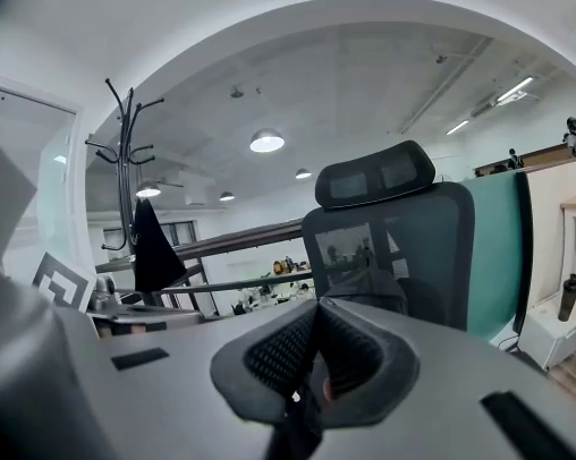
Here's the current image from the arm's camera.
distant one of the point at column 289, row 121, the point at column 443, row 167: The point at column 443, row 167
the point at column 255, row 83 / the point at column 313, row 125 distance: 184 centimeters
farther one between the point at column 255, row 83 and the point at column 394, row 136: The point at column 394, row 136
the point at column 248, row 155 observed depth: 450 centimeters
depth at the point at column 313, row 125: 372 centimeters
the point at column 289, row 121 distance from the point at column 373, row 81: 203 centimeters
